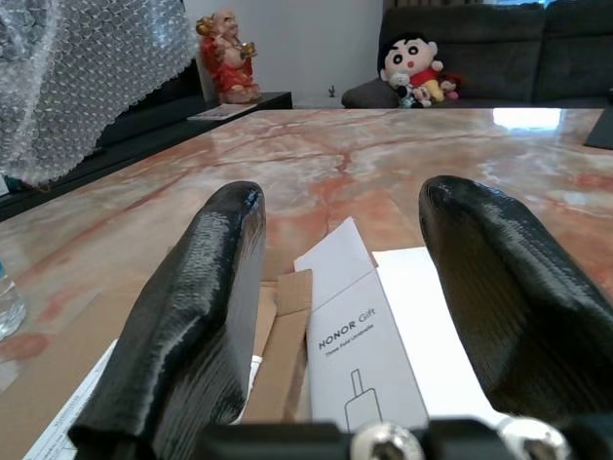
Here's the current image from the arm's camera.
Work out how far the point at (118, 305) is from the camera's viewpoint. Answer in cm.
28.0

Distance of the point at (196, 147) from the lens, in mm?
700

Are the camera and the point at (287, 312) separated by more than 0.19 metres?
yes

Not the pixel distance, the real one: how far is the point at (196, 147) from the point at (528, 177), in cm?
52.3

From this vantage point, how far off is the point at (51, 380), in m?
0.224

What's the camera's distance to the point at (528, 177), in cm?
43.9

